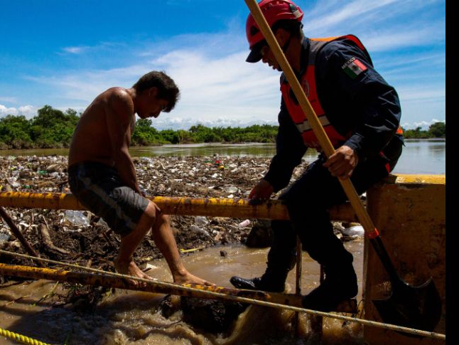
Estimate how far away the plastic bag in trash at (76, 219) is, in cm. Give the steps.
Edge pixels: (64, 217), (89, 219)
Actual span ≈ 34.4 cm
Span in pixels = √((89 - 64)² + (219 - 217)²) = 25 px
Focal length ≈ 350 px
Depth = focal length × actual span / span in pixels = 350 × 34.4 / 25 = 481.6 cm
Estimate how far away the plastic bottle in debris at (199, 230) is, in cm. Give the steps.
Edge pixels: (190, 226), (211, 236)
Actual span ≈ 31.0 cm
Span in pixels = √((211 - 190)² + (236 - 226)²) = 23 px
Depth = focal length × actual span / span in pixels = 350 × 31.0 / 23 = 471.7 cm
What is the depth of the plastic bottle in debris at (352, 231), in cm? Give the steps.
Edge pixels: (343, 231), (364, 231)
Actual span ≈ 27.9 cm
Span in pixels = 364 - 343 = 21 px
Depth = focal length × actual span / span in pixels = 350 × 27.9 / 21 = 465.0 cm
